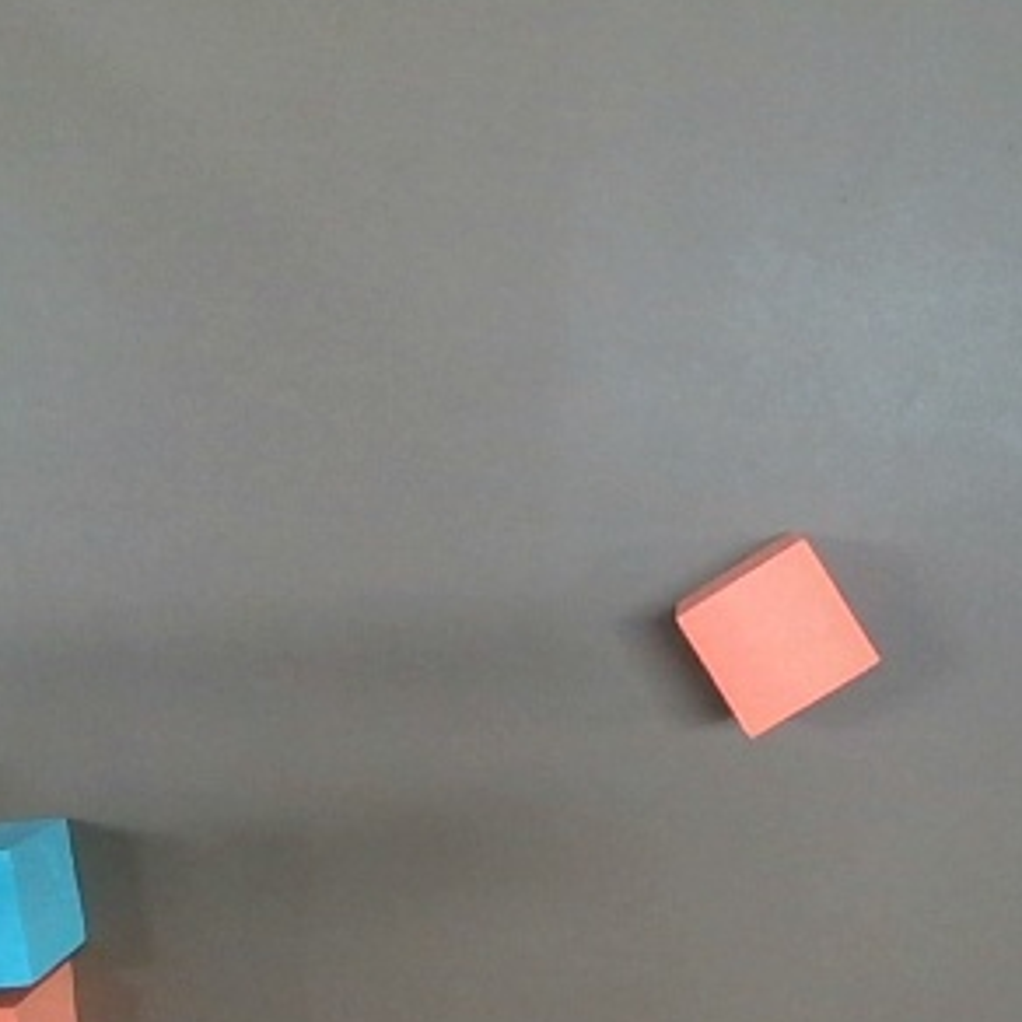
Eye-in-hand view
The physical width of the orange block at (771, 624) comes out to 6.1 centimeters.
